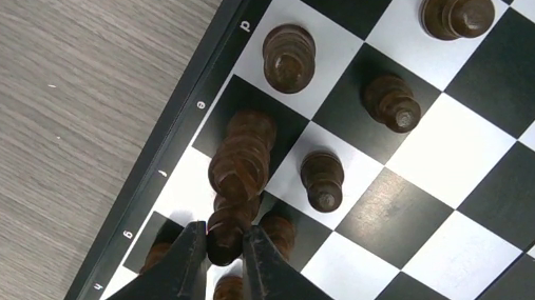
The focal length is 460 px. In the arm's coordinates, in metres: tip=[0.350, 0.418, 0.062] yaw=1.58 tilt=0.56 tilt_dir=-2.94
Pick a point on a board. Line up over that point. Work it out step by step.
Board: at (512, 206)
Where the gripper would land: (222, 230)
Gap right in the picture: about 0.102 m
Gap up in the picture: about 0.002 m
Picture right, in the arm's axes = (cos(yaw), sin(yaw)) = (cos(1.58), sin(1.58)) = (-0.009, 1.000)
Picture up, in the arm's axes = (-sin(yaw), cos(yaw)) = (-1.000, -0.009)
Move = gap right * picture right + gap up * picture up = 0.102 * (-0.009, 1.000) + 0.002 * (-1.000, -0.009) = (-0.003, 0.102) m
Goal = tip + move = (0.350, 0.418) + (-0.003, 0.102) = (0.347, 0.520) m
Distance to move = sqrt((-0.003)^2 + 0.102^2) = 0.102 m
Lined up before moving (within 0.02 m)? 0.102 >= 0.02, so no
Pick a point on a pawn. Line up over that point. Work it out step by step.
Pawn: at (320, 168)
Where the gripper would land: (222, 230)
Gap right in the picture: about 0.031 m
Gap up in the picture: about 0.018 m
Picture right, in the arm's axes = (cos(yaw), sin(yaw)) = (cos(1.58), sin(1.58)) = (-0.009, 1.000)
Picture up, in the arm's axes = (-sin(yaw), cos(yaw)) = (-1.000, -0.009)
Move = gap right * picture right + gap up * picture up = 0.031 * (-0.009, 1.000) + 0.018 * (-1.000, -0.009) = (-0.018, 0.031) m
Goal = tip + move = (0.350, 0.418) + (-0.018, 0.031) = (0.332, 0.449) m
Distance to move = sqrt((-0.018)^2 + 0.031^2) = 0.036 m
Lined up before moving (within 0.02 m)? 0.036 >= 0.02, so no
